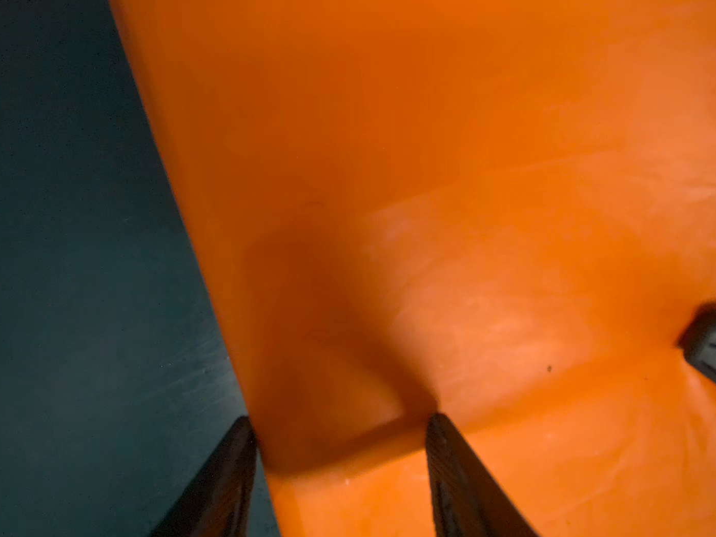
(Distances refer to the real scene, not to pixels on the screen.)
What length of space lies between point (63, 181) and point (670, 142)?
19.9cm

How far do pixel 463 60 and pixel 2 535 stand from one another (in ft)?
0.914

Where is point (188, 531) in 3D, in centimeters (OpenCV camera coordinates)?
(-3.0, 4.3, 6.1)

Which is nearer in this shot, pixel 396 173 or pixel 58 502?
pixel 396 173

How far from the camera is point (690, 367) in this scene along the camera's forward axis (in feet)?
0.382

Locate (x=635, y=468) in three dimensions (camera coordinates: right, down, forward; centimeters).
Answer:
(9.3, 6.3, 12.4)

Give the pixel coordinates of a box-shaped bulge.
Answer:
[332,351]

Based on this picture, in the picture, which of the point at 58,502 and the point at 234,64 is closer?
the point at 234,64

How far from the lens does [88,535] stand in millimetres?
178

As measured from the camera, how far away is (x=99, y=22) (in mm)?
114

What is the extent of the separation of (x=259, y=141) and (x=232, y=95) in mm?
10

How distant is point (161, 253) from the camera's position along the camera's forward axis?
0.464 ft

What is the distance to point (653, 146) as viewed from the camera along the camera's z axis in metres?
0.089

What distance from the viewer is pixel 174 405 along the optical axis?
16.4 cm

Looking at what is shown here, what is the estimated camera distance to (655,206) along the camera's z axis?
0.093 m

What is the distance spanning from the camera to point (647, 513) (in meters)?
0.133

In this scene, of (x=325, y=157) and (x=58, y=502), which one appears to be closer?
(x=325, y=157)

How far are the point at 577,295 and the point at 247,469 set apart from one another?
97 millimetres
